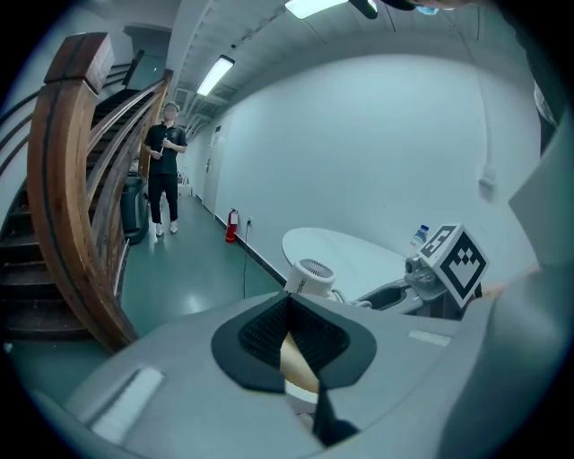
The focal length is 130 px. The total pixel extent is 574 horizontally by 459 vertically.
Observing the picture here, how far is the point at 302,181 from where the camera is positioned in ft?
3.535

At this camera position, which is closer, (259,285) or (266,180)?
(259,285)

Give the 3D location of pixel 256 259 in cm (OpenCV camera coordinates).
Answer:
(-37.3, 40.2, 159.2)

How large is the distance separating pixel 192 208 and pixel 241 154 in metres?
2.093

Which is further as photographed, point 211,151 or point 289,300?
point 211,151

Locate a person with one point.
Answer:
(164, 169)

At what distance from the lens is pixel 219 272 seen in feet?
4.181

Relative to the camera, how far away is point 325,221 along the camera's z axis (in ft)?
3.159

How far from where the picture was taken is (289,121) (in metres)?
1.131

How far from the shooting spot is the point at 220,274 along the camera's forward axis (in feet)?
4.109

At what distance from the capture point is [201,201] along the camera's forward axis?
140.09 inches

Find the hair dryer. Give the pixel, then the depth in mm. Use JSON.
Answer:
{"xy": [310, 276], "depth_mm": 184}

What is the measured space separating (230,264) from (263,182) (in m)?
0.995

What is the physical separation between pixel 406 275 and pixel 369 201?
2.333ft

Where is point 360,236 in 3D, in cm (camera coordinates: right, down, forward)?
(46.6, 6.2, 79.7)

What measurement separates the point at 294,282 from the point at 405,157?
2.978 ft

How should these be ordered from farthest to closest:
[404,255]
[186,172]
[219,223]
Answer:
[186,172] > [219,223] > [404,255]

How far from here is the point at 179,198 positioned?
350.9 centimetres

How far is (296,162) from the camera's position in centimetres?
111.0

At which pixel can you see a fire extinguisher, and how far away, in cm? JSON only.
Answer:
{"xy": [231, 226], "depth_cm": 177.6}
